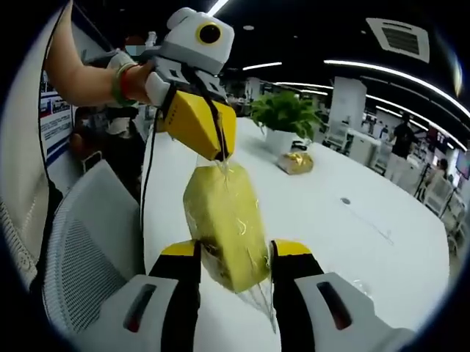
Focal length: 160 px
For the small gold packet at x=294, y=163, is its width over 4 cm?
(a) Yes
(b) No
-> (a)
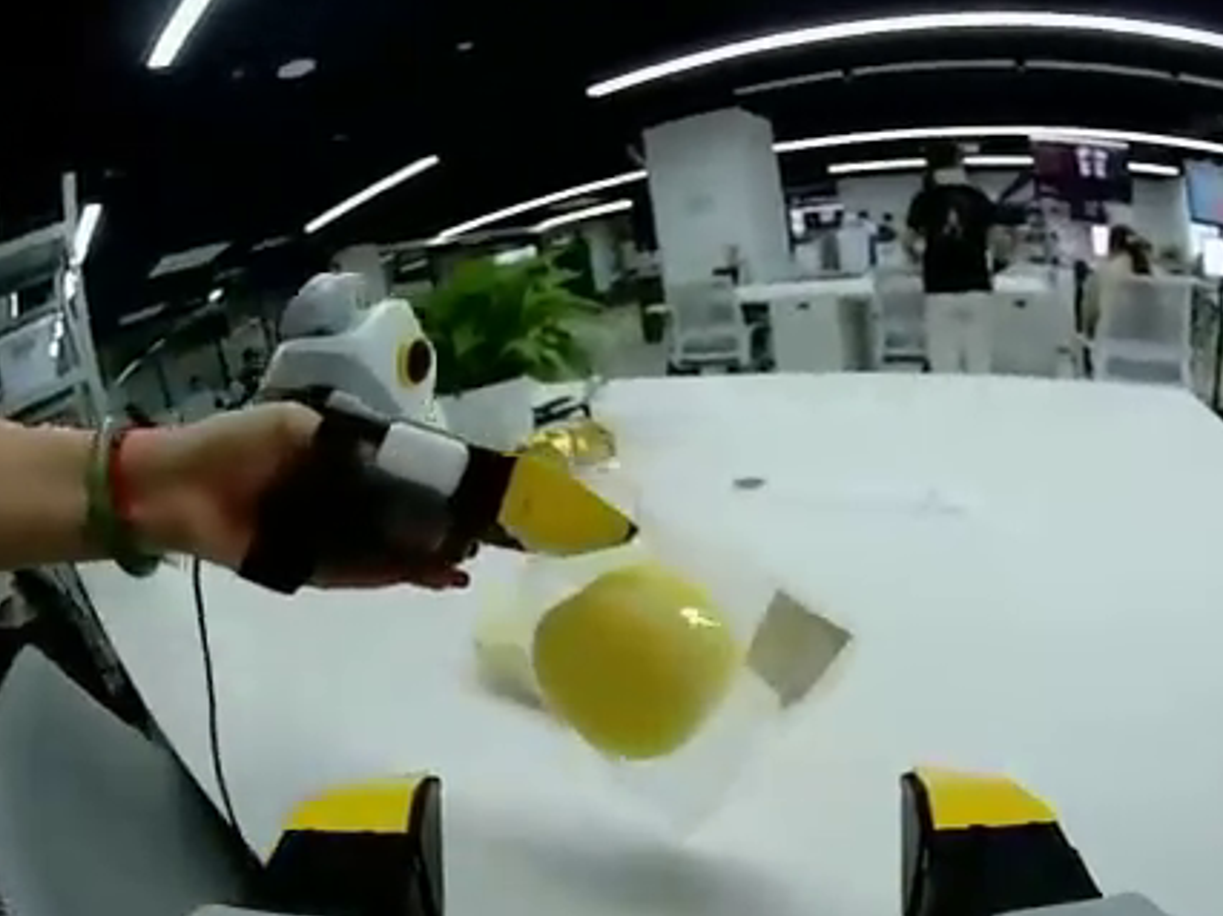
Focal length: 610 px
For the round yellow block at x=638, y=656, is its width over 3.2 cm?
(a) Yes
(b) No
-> (a)
